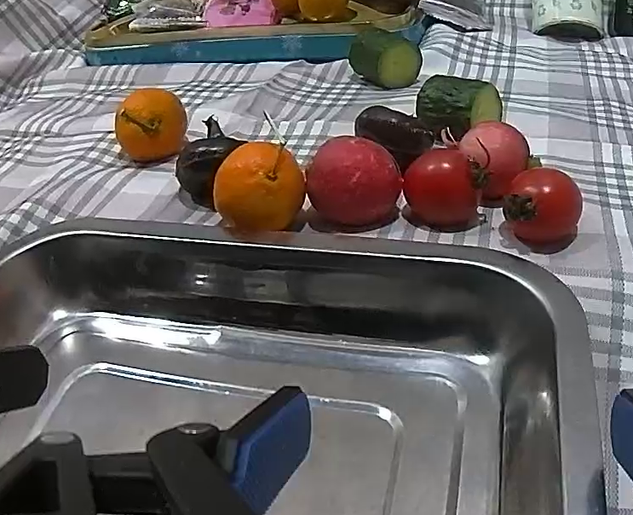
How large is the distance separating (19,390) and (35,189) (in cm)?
20.7

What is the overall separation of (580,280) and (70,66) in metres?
0.48

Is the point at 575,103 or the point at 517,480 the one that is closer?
the point at 517,480

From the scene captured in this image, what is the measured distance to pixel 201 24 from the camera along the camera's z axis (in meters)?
0.49

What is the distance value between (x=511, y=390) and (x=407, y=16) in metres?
0.34

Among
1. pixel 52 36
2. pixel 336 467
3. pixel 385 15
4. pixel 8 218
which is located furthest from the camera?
pixel 52 36

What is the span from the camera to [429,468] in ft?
0.65

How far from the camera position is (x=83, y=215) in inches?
12.57

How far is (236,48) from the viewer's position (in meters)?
0.48

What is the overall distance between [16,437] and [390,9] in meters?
0.42

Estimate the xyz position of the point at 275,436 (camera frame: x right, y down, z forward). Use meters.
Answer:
(-0.008, 0.031, 0.110)

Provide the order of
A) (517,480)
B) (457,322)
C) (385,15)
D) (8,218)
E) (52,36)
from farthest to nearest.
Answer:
(52,36)
(385,15)
(8,218)
(457,322)
(517,480)

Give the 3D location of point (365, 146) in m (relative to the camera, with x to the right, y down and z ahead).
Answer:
(0.020, -0.048, 0.273)

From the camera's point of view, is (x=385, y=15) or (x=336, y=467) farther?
(x=385, y=15)

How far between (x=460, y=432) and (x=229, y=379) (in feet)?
0.30

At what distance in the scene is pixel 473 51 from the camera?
459 millimetres

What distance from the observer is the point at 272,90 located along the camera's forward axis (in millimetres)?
418

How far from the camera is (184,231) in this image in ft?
0.89

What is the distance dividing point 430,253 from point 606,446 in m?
0.10

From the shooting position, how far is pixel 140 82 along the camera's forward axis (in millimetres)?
480

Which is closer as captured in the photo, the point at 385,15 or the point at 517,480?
the point at 517,480

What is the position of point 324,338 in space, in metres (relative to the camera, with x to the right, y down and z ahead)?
(0.003, 0.032, 0.252)

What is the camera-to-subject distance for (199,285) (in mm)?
267
